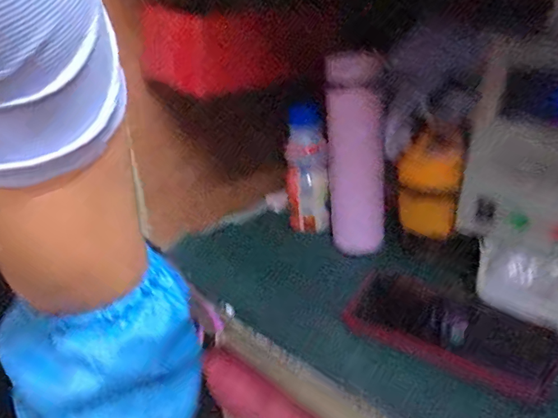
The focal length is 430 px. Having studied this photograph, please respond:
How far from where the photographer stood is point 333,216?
0.566 metres

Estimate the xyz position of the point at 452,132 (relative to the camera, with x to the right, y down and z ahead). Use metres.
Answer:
(0.183, -0.080, 0.456)

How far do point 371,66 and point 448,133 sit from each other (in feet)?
0.362

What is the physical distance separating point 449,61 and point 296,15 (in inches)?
6.16

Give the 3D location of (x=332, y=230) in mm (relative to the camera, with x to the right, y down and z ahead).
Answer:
(71, 28, 569)

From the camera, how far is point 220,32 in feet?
1.680

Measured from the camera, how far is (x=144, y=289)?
235mm

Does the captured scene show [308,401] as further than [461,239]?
No

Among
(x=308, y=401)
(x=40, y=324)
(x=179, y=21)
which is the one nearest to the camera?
(x=40, y=324)

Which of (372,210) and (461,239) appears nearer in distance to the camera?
(461,239)

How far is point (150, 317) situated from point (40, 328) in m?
0.062

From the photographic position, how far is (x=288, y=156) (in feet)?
1.902

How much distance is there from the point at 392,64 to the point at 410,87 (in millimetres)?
39

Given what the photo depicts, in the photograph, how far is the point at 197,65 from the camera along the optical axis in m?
0.563

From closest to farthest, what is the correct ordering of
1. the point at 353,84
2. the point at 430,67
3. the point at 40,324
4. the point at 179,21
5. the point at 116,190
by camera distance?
the point at 116,190, the point at 40,324, the point at 430,67, the point at 353,84, the point at 179,21

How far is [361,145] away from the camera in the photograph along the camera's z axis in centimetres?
51.2

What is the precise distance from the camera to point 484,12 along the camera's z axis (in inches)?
12.52

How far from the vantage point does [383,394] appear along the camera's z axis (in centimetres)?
35.4

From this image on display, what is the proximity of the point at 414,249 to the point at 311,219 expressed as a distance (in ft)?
0.497

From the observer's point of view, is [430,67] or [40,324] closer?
[40,324]

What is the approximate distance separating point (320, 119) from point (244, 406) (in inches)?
14.14

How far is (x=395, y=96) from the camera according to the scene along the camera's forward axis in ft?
1.505

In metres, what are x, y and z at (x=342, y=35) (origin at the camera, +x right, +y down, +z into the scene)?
(0.062, -0.169, 0.422)
